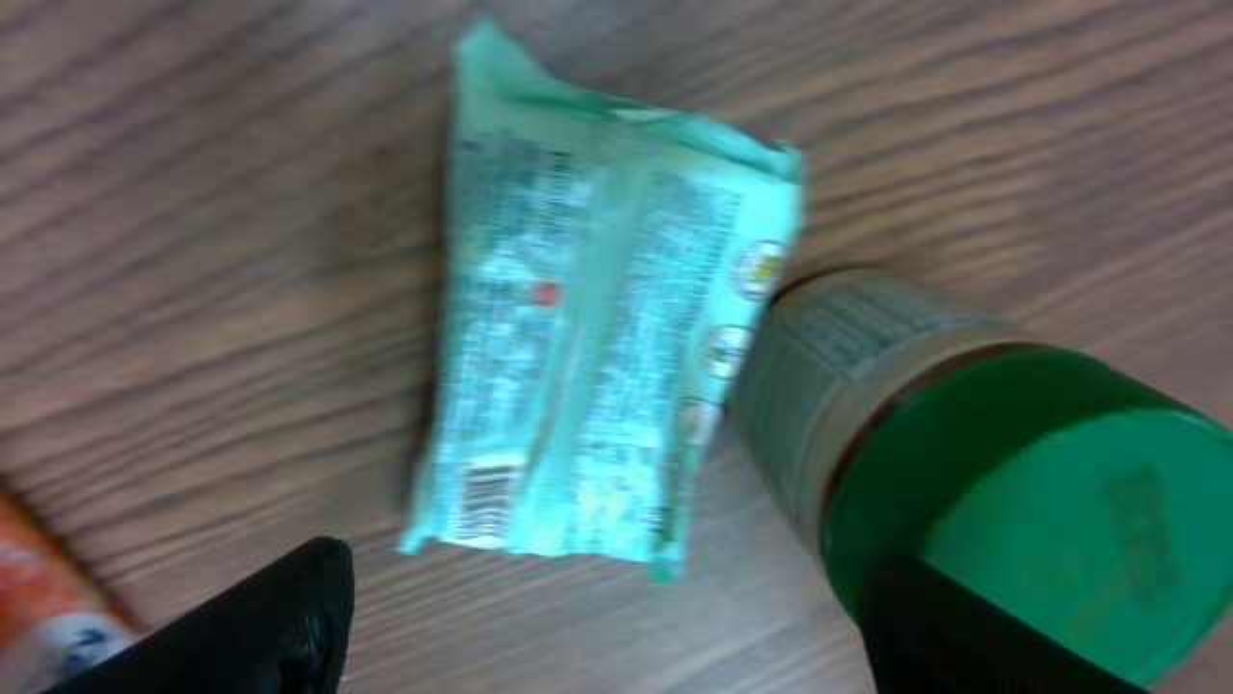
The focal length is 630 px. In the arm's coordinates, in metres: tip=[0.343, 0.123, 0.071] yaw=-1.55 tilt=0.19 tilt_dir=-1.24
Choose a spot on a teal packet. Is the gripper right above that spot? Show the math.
Teal packet: pixel (627, 205)
Spot straight below the gripper: (570, 411)
Gap right in the picture: about 0.011 m
Gap up in the picture: about 0.048 m
Picture right, in the arm's axes = (cos(yaw), sin(yaw)) = (cos(-1.55), sin(-1.55)) = (0.021, -1.000)
Picture up, in the arm's axes = (-sin(yaw), cos(yaw)) = (1.000, 0.021)
Move = gap right * picture right + gap up * picture up = 0.011 * (0.021, -1.000) + 0.048 * (1.000, 0.021) = (0.048, -0.010) m
Target = tip + move = (0.343, 0.123) + (0.048, -0.010) = (0.391, 0.113) m
Length of the move = sqrt(0.048^2 + (-0.010)^2) = 0.049 m
Lined up (within 0.02 m)? 0.049 >= 0.02, so no
